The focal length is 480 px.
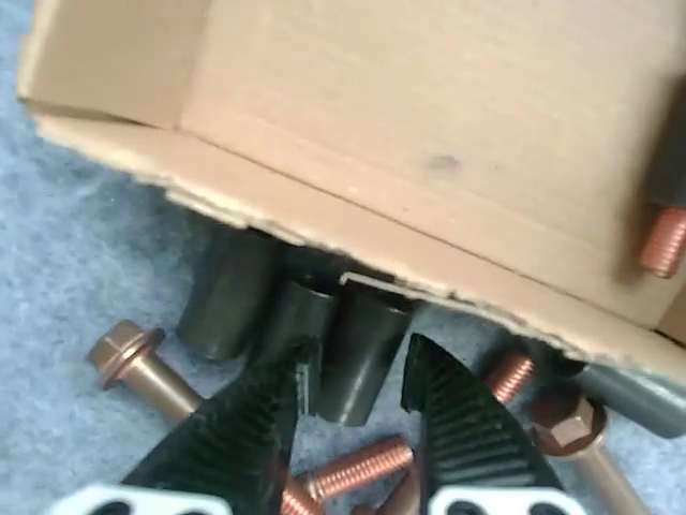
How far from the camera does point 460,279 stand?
8.8cm

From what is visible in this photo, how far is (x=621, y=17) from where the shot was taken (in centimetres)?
11.2

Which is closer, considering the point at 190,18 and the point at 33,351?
the point at 190,18

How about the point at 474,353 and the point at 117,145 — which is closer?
the point at 117,145

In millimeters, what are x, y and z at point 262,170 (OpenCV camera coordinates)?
(-22, -21, 113)

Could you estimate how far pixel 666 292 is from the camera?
126mm

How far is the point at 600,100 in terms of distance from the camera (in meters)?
0.115

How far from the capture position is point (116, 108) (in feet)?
0.290

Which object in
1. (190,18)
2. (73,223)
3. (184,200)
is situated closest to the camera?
(184,200)

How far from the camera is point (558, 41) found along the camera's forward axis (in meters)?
0.113

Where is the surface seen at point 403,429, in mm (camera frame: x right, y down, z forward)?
(14, 49, 137)

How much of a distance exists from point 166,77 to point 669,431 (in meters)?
0.145

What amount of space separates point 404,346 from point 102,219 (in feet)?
0.281

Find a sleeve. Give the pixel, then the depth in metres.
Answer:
(368,320), 0.116 metres

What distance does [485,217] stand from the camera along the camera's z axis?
0.396 ft

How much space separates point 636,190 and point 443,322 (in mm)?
58

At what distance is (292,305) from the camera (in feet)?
0.379

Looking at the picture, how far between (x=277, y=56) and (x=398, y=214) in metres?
0.047
